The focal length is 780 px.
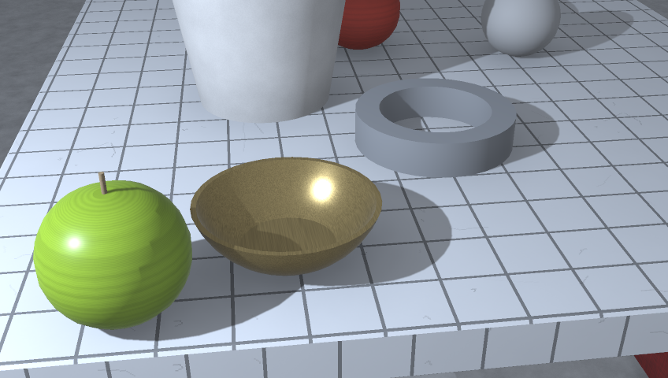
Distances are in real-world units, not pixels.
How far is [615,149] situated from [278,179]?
236mm

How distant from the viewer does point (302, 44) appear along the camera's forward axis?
535 mm

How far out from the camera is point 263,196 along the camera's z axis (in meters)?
0.448

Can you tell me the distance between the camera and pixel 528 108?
23.12 inches

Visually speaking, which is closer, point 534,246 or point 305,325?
point 305,325

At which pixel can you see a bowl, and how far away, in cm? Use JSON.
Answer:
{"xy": [286, 213], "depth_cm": 44.7}

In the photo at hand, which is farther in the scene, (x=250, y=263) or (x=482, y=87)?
(x=482, y=87)

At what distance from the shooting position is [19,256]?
420mm

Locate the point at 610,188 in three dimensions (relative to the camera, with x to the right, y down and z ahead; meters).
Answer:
(0.170, 0.000, 0.482)

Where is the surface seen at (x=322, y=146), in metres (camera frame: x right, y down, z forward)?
(-0.008, -0.029, 0.532)

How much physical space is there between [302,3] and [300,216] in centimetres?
15.5

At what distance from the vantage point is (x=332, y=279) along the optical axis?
1.317ft

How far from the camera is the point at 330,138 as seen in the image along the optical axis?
1.784 feet

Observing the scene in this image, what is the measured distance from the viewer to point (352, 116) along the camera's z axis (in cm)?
57.6

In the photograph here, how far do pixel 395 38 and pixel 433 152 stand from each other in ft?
0.872

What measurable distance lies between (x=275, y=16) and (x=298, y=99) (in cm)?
7.0

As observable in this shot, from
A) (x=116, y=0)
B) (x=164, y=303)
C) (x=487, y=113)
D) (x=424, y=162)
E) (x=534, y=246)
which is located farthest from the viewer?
(x=116, y=0)

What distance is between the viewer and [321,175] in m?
0.448
